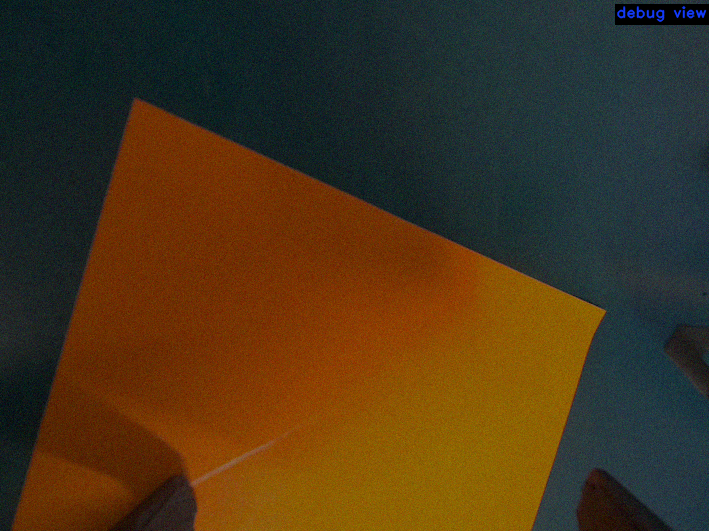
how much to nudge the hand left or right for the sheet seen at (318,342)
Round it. left: 2 cm
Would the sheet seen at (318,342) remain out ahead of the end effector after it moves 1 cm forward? yep
